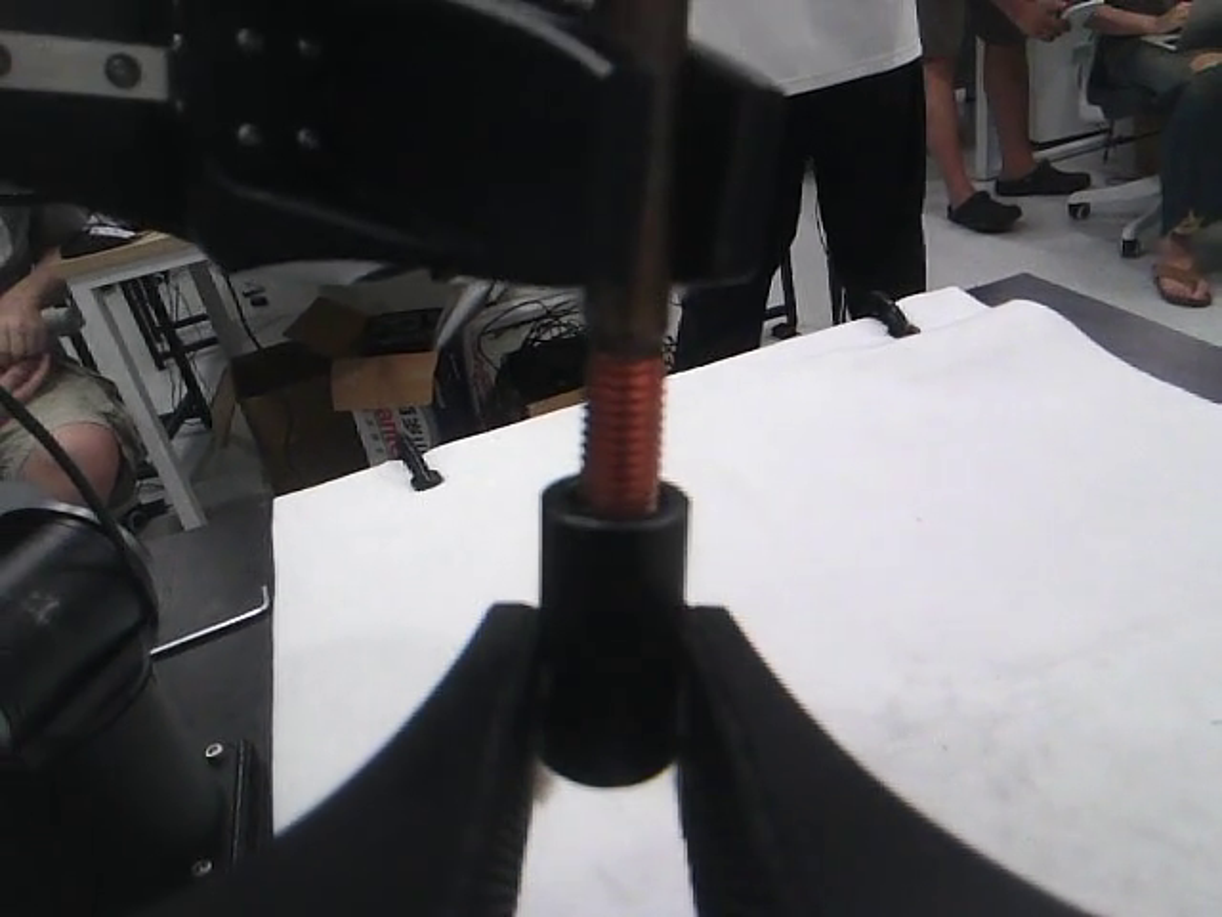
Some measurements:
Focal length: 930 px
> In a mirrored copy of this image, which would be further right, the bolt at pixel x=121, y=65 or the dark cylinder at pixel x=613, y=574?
the bolt
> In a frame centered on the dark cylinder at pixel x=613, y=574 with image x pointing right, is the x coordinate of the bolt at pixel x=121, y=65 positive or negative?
negative
